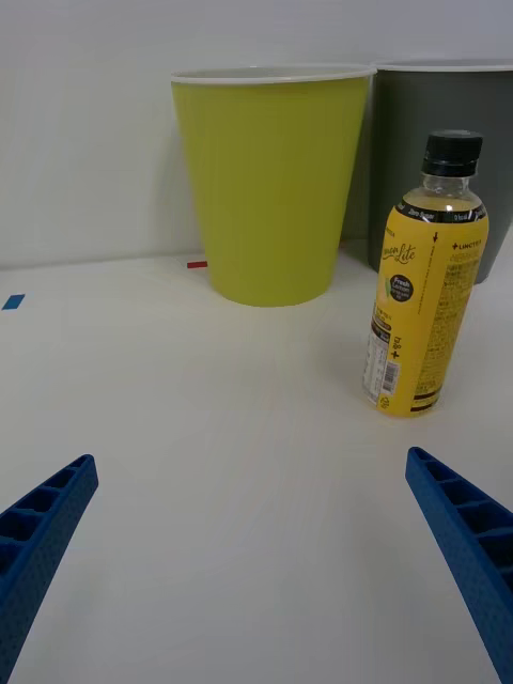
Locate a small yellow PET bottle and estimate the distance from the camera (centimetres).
<429, 278>, 27 centimeters
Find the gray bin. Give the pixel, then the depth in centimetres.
<417, 112>, 41 centimeters
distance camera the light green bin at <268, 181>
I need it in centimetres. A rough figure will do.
It's about 39 centimeters away.
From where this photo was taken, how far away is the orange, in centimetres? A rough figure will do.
I don't see the orange anywhere in the frame.
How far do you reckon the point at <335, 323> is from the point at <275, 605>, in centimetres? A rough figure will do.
I'd say 30 centimeters.
